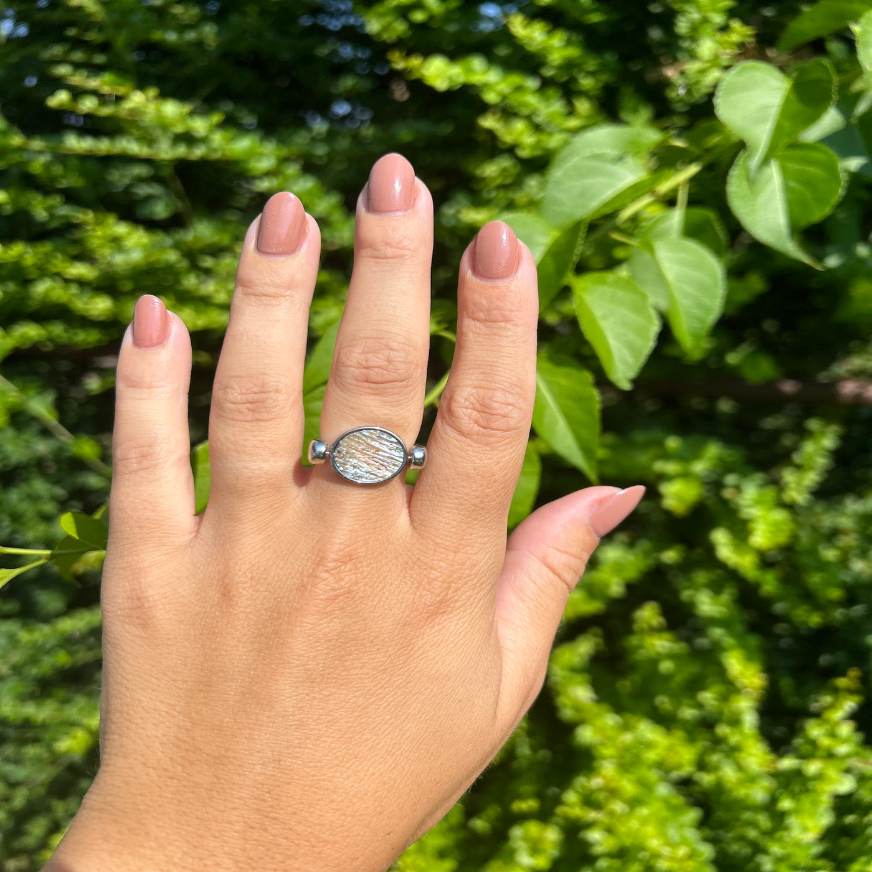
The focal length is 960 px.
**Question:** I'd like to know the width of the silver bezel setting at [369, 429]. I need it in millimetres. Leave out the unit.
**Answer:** 17

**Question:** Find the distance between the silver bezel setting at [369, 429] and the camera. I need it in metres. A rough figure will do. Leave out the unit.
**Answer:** 0.21

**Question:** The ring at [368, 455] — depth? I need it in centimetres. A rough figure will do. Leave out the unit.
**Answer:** 21

